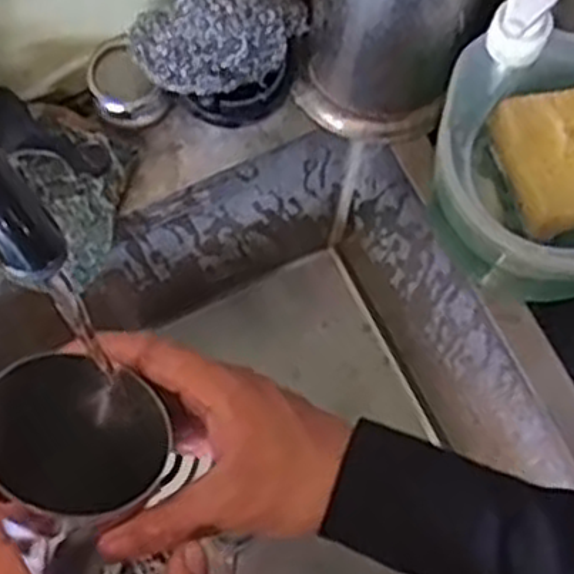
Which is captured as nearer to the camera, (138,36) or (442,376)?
(138,36)

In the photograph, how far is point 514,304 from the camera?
0.583 meters

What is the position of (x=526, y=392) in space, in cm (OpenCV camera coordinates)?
(14.6, 6.5, 57.8)

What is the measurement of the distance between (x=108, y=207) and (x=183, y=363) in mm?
186

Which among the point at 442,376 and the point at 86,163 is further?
the point at 442,376

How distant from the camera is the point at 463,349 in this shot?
0.647 meters

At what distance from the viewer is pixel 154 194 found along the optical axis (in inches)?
23.63

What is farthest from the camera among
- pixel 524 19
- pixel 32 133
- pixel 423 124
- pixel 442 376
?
pixel 442 376

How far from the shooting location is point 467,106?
543 mm

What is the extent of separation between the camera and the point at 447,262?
2.039 ft

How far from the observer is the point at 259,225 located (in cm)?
71.6

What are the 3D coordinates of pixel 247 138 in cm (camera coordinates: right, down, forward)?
(-2.6, -9.4, 60.9)

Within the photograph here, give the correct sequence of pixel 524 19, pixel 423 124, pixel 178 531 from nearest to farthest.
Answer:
pixel 178 531 < pixel 524 19 < pixel 423 124

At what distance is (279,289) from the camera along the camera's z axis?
30.87 inches

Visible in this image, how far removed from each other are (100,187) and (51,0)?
10.9 cm

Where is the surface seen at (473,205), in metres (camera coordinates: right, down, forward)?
(0.101, -0.043, 0.524)

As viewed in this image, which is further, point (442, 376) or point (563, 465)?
point (442, 376)

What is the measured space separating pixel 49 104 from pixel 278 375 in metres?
0.292

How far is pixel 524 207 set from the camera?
54.6 centimetres

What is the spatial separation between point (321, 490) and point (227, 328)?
14.44 inches

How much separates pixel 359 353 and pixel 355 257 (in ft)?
0.268

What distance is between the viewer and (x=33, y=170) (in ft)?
1.835

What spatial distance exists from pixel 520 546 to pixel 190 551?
144 millimetres
